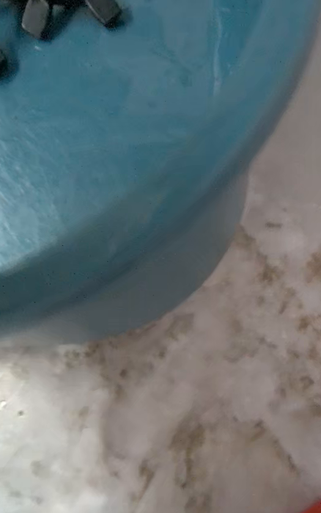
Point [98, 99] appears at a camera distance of 14 cm.
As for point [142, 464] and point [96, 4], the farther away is point [96, 4].
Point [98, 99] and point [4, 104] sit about 3 cm from each other.
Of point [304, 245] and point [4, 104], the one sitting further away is point [4, 104].
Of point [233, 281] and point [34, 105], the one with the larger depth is point [34, 105].
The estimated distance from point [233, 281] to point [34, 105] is 8 cm.
